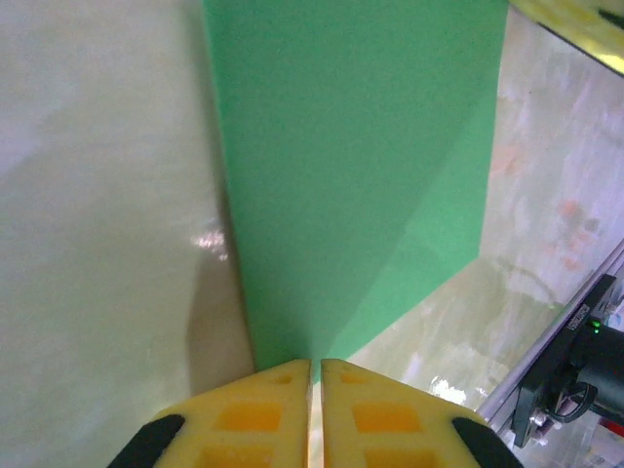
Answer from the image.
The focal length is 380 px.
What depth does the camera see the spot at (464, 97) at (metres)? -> 0.105 metres
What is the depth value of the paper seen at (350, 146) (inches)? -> 3.2 inches
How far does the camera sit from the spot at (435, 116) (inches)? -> 3.9 inches
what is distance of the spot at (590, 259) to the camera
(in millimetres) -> 312 millimetres
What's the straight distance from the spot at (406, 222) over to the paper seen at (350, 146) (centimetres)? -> 3.3 centimetres
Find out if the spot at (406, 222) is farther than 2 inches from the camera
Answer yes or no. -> Yes
